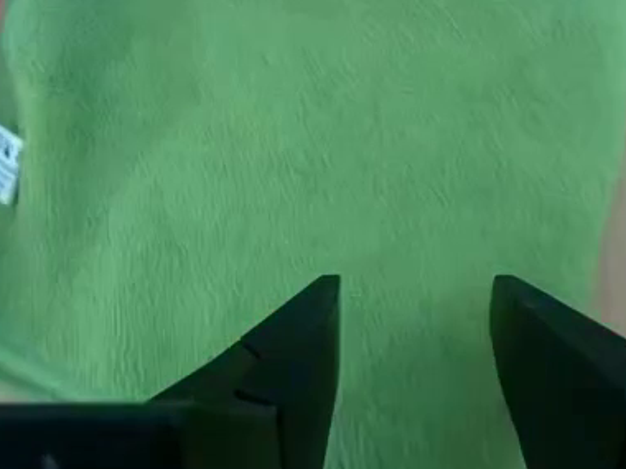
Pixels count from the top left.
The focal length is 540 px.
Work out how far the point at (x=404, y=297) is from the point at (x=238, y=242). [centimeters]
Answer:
Roughly 4.9 centimeters.
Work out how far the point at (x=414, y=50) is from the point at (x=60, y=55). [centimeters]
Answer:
Roughly 11.2 centimeters.
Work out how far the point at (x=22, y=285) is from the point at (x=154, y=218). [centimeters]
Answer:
Roughly 4.4 centimeters.
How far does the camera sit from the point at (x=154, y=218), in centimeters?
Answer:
Roughly 16.1 centimeters.
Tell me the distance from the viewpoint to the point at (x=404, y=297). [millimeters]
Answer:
Roughly 136 millimeters.
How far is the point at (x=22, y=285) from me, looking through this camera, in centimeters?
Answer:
Roughly 16.5 centimeters.
